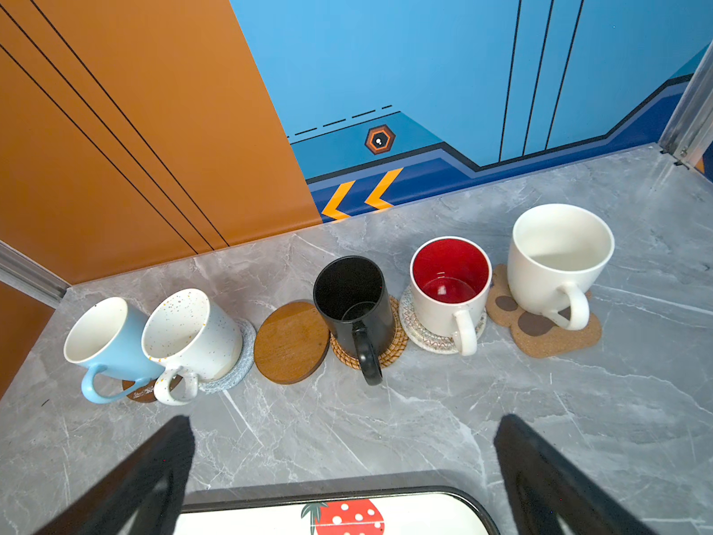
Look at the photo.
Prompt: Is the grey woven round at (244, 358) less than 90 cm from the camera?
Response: yes

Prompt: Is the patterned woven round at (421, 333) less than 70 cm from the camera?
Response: yes

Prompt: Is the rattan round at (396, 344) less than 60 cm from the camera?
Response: yes

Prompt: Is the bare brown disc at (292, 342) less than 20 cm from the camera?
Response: no

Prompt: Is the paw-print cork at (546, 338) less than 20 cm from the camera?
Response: no

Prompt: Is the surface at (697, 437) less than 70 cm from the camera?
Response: yes

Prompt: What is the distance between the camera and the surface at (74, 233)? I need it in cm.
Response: 55.1

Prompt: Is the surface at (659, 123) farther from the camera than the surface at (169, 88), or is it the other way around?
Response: surface at (659, 123)

